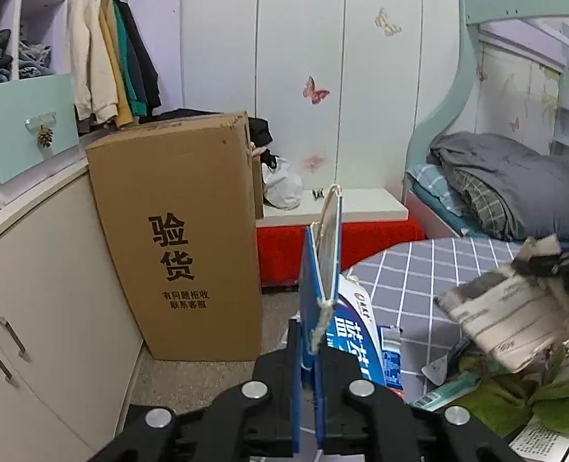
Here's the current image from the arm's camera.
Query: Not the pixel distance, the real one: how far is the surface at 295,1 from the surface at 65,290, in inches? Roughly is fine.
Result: Around 56 in, point to point.
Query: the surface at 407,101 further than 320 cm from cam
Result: no
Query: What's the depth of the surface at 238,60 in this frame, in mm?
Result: It's about 1240 mm away.
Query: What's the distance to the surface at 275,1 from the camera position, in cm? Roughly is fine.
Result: 112 cm or so.
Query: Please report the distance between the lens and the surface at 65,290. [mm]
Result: It's about 622 mm away.
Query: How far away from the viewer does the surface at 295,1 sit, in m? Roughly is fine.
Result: It's 1.12 m away.
